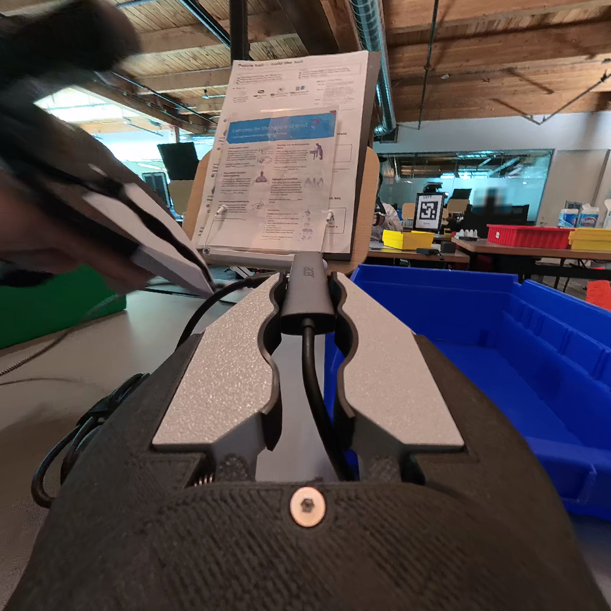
(1) Between the table located at column 32, row 387 and the paper stand located at column 283, row 163, how much farther out is the latter?
Solution: Approx. 23.7 cm
(2) distance from camera to the hub located at column 308, row 292?
Solution: Approx. 12.5 cm
(3) Estimate the camera's range to the surface at column 81, row 63.
Solution: Approx. 15.7 cm
(4) Compared with the surface at column 94, row 202, is the surface at column 608, row 207 closer to the camera? Yes or no?
Solution: No
